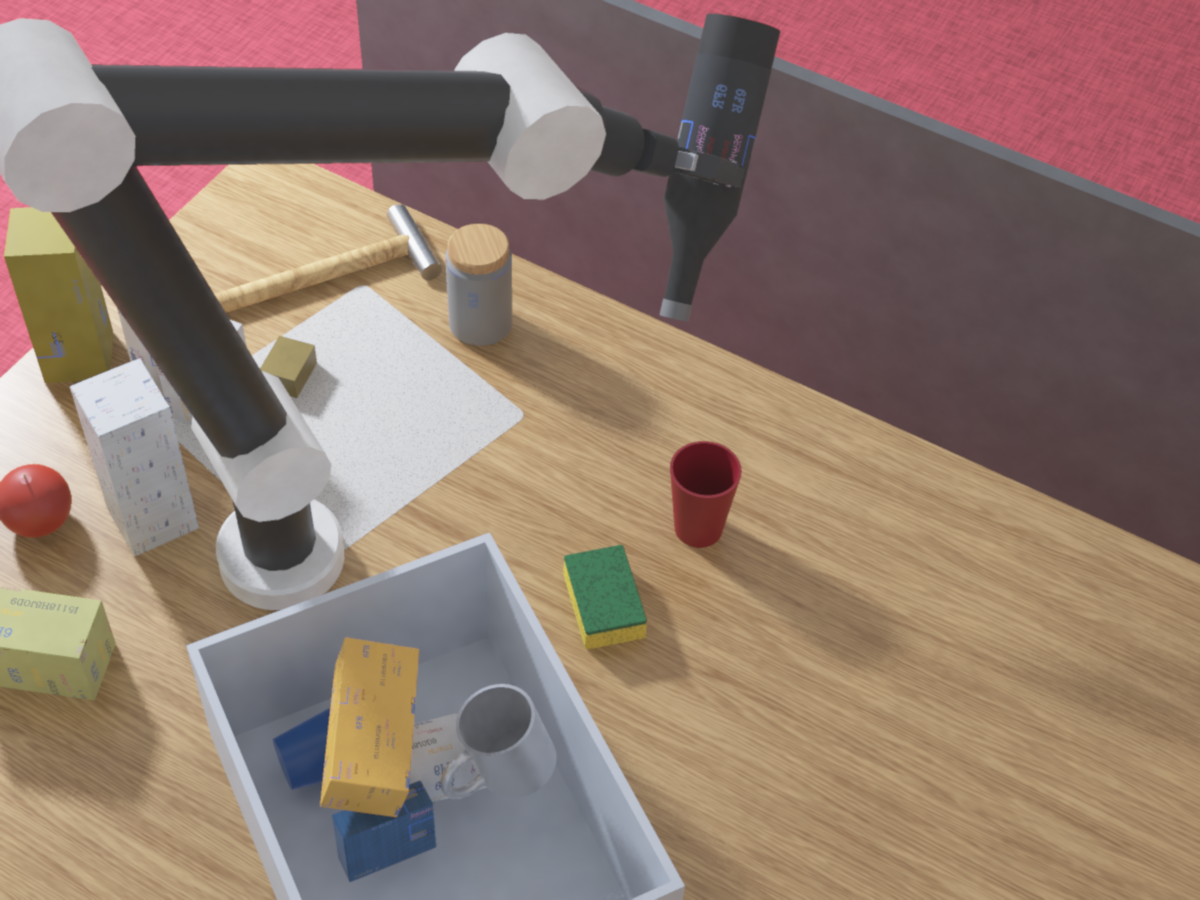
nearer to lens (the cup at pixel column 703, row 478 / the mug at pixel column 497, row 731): the mug
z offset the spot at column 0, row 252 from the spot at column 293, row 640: 1.40 m
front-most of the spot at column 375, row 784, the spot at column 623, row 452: the spot at column 375, row 784
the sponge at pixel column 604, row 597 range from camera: 1.86 m
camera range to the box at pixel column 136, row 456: 1.80 m
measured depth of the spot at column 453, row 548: 1.72 m
